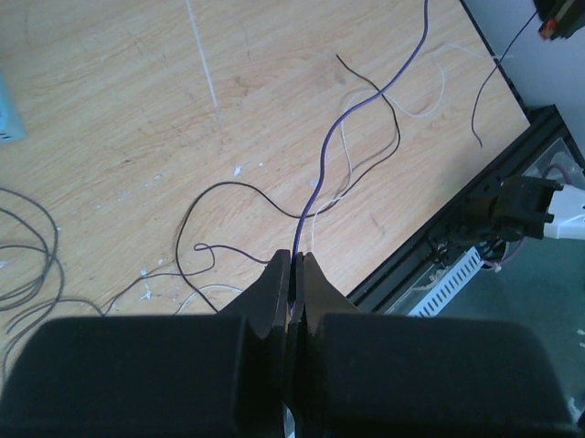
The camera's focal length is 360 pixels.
The distance from the camera to the spot at x=54, y=260 comes out to 16.7 inches.
Between the spot at x=452, y=391 and the spot at x=553, y=298, the distance is 32.4 inches.
Measured from the camera, the spot at x=452, y=391 is 1.2 inches away.
The actual distance between the spot at x=222, y=60 and the spot at x=387, y=197 is close to 12.7 inches.
For the spot at x=24, y=166 versus the spot at x=387, y=197, the deeper object is the spot at x=387, y=197.
For the spot at x=553, y=298 versus the spot at x=143, y=360, the deeper object is the spot at x=553, y=298.
